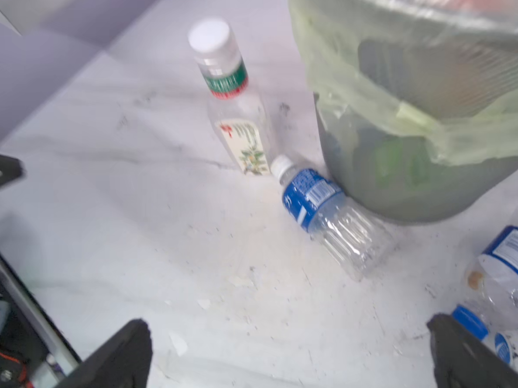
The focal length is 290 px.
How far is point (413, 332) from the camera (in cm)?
30.6
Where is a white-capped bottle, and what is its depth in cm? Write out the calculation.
Location: (240, 121)
Endpoints: (208, 106), (257, 89)
Size in pixels = √((257 - 208)² + (106 - 89)²) = 52 px
True size ≈ 5.4 cm
Distance = focal length · true size / size in pixels = 290 · 5.4 / 52 = 30.1 cm
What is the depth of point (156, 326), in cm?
34.2
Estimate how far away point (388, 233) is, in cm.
35.3
